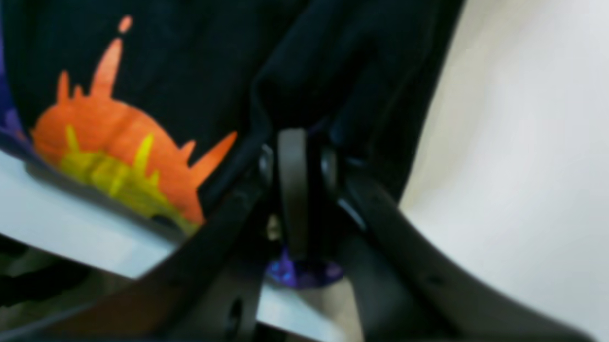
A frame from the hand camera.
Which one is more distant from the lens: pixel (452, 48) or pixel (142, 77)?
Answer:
Pixel (452, 48)
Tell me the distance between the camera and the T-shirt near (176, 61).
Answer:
About 10.3 centimeters
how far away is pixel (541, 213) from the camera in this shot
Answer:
About 11.2 centimeters
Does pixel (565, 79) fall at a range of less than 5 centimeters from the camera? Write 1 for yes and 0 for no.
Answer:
0
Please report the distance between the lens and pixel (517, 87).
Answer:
About 11.8 centimeters
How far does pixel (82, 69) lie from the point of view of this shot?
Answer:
About 10.6 centimeters
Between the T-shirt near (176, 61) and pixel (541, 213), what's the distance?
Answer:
About 14.4 centimeters
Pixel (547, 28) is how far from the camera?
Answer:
About 11.8 centimeters
